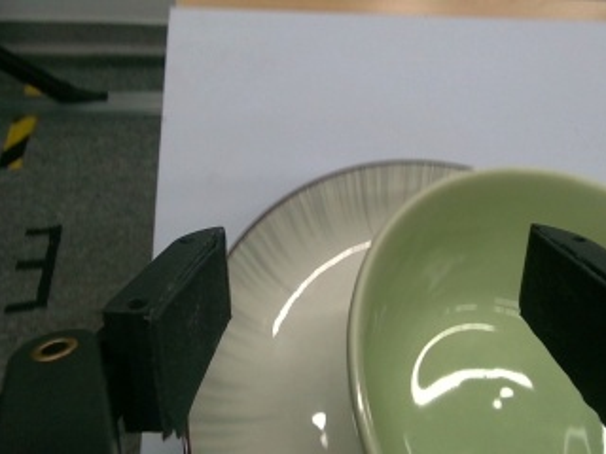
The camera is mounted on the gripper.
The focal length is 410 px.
Q: Camera distance of pixel (x=358, y=29)?
a. 0.68m b. 0.14m c. 0.31m
A: c. 0.31m
Q: Camera distance of pixel (x=148, y=284)?
a. 0.05m b. 0.03m c. 0.07m
A: c. 0.07m
Q: Camera distance of pixel (x=546, y=403)?
a. 0.21m b. 0.15m c. 0.11m
A: b. 0.15m
Q: Camera distance of pixel (x=392, y=110)?
a. 0.13m b. 0.26m c. 0.51m
A: b. 0.26m
Q: Camera distance of pixel (x=521, y=36)?
a. 0.07m b. 0.20m c. 0.12m d. 0.33m
A: d. 0.33m
Q: Camera distance of pixel (x=362, y=19)?
a. 0.17m b. 0.32m c. 0.60m
A: b. 0.32m
